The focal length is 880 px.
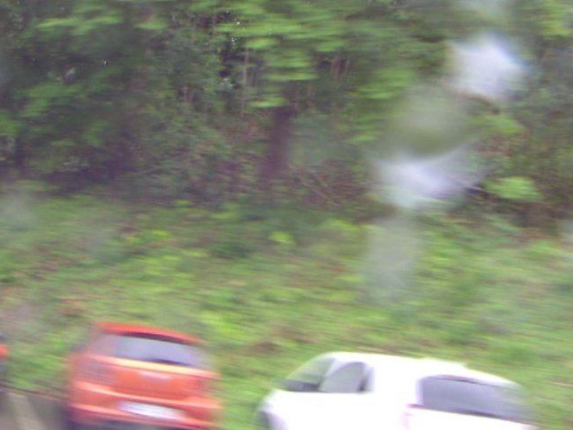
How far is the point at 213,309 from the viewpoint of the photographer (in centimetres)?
1747

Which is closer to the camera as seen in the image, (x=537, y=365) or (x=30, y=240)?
(x=537, y=365)

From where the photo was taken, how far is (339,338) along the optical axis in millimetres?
15720

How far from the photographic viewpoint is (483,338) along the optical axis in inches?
655

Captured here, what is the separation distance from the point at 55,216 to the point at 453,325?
11.1 meters

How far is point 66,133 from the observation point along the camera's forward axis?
25.6m

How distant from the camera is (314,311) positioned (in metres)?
17.6

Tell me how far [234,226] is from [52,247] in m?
4.59

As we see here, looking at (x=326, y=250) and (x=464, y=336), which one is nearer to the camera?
(x=464, y=336)

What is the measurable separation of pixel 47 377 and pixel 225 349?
3283 millimetres

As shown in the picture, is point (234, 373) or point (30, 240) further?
point (30, 240)

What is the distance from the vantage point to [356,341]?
16.1 metres

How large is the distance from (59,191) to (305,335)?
15.9m

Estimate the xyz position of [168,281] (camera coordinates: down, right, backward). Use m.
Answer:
(1.34, -2.51, -18.59)

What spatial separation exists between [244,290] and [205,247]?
3437 mm

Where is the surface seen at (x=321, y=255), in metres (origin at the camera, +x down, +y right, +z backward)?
(0.86, 0.70, -19.51)

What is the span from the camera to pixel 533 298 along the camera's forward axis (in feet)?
59.7

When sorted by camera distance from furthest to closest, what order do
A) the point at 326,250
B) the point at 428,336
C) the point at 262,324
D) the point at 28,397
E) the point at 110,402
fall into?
the point at 326,250, the point at 262,324, the point at 428,336, the point at 28,397, the point at 110,402

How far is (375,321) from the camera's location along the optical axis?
16946 millimetres

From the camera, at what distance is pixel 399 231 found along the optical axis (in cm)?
2216

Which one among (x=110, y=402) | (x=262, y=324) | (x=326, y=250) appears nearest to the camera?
(x=110, y=402)

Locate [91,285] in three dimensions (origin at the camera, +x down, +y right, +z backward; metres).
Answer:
(1.45, -4.28, -18.89)

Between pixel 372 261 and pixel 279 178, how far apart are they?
17.2 feet
